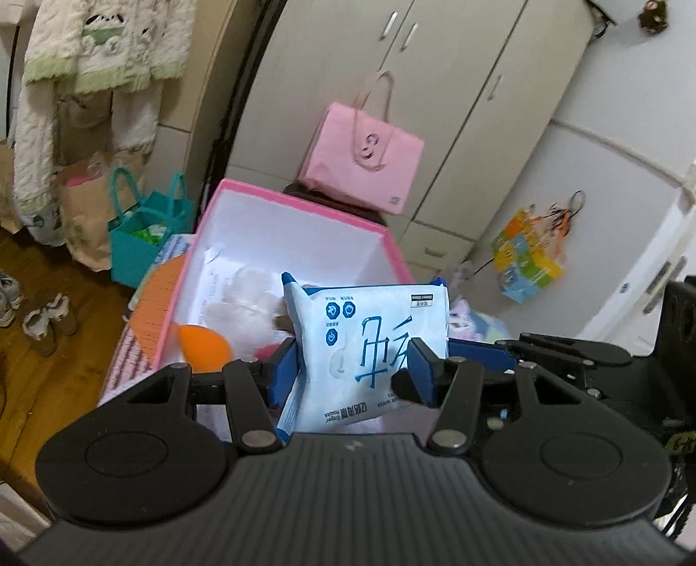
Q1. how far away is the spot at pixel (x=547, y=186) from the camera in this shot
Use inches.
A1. 40.7 in

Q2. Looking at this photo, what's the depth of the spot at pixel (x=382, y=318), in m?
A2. 0.162 m

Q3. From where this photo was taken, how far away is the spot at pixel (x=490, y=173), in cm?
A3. 114.0 cm

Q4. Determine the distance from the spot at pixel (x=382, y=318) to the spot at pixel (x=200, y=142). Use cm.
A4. 117.1 cm

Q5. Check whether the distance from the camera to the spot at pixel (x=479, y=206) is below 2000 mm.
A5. yep

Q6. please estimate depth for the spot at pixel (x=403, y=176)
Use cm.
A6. 95.8 cm

